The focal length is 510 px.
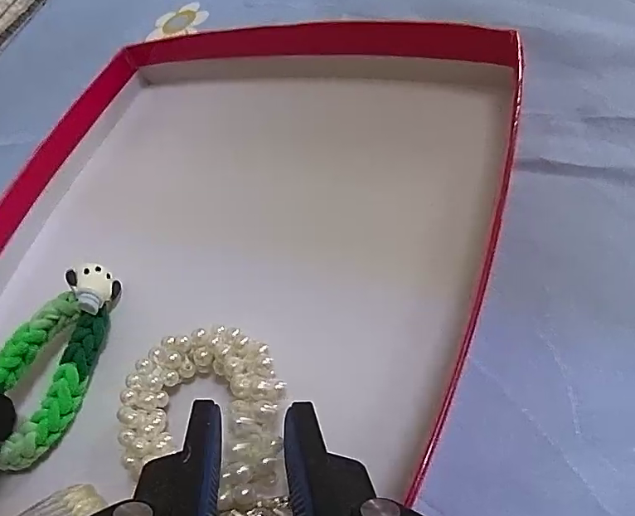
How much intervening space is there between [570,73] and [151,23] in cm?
27.4

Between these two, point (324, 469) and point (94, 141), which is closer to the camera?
point (324, 469)

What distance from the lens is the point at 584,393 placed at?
12.4cm

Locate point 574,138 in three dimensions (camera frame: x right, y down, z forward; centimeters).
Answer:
(9.8, -4.5, 17.2)

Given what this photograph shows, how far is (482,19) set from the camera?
22.0cm

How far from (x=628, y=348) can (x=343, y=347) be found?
0.087 meters

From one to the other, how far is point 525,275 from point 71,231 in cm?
19.5

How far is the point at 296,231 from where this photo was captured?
0.183 m

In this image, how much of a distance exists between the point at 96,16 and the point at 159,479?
40.7cm

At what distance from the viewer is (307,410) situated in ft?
0.379

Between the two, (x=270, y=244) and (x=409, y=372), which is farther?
(x=270, y=244)

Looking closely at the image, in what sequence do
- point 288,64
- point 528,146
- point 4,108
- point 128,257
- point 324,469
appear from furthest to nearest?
1. point 4,108
2. point 288,64
3. point 128,257
4. point 528,146
5. point 324,469

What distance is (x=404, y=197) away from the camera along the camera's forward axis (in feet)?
0.582

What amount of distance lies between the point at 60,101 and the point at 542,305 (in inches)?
12.28

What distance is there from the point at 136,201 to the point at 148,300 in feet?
0.187

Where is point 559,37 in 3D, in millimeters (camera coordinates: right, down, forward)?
(114, -100, 200)

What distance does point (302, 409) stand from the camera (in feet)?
0.381

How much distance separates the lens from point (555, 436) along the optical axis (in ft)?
0.394

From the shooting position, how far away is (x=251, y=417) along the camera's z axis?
142mm

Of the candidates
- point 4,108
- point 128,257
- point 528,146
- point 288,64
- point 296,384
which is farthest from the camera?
point 4,108

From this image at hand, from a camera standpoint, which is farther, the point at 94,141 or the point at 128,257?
the point at 94,141

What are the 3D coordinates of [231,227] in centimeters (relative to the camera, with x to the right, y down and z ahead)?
(-3.2, -1.2, 19.2)

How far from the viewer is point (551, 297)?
5.61 inches
